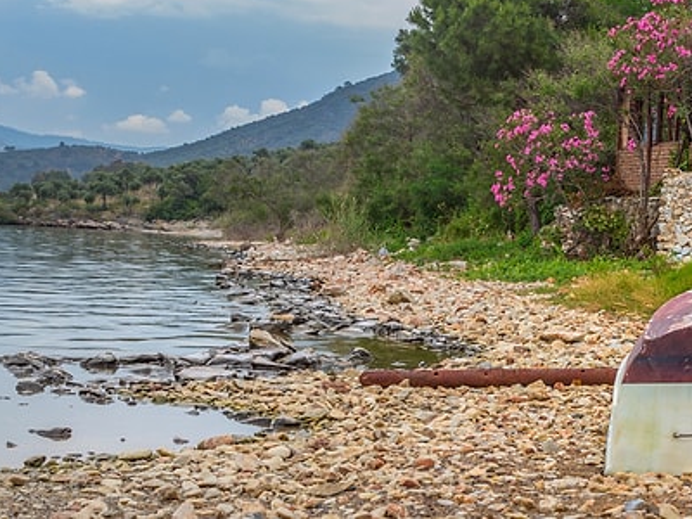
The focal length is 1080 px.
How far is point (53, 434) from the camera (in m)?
8.20
